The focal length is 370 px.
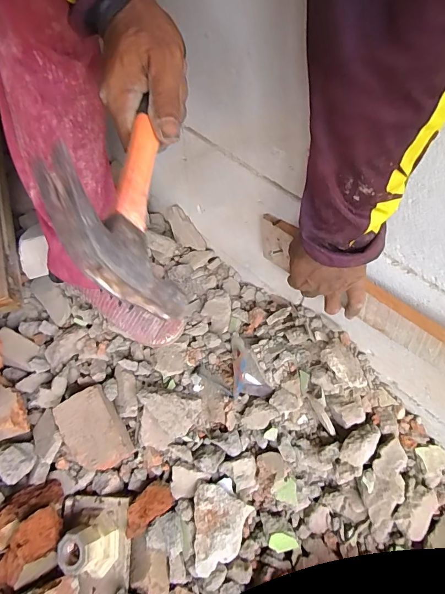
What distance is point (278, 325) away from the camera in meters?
0.611

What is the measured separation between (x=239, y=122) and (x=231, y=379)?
38.3 cm

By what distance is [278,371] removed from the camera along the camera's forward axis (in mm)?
582

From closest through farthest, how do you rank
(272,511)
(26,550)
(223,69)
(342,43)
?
(342,43)
(223,69)
(26,550)
(272,511)

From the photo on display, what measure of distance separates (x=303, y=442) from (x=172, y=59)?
530 millimetres

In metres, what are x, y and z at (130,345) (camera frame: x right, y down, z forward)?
(-0.159, 0.084, 0.640)

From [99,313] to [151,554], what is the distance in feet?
1.248

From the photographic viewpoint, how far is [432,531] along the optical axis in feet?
1.818

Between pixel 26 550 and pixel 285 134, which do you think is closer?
pixel 285 134

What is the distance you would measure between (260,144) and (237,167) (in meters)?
0.061

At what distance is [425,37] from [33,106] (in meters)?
0.406

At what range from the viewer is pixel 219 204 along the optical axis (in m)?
0.606

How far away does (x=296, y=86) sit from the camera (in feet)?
1.260

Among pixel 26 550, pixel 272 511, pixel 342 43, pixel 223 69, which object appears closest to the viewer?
pixel 342 43

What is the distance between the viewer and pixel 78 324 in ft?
2.183

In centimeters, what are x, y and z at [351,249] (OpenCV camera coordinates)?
(12.2, -4.5, 35.2)

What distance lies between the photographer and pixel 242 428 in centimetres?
58.8

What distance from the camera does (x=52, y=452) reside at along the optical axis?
0.586 m

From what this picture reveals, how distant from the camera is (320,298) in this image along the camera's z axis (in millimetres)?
579

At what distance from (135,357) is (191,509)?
252 mm

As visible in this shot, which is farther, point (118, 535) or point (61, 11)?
point (118, 535)

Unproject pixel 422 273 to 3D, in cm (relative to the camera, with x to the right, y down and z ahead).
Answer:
(21.9, -2.6, 40.7)

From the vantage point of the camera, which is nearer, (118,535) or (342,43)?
(342,43)
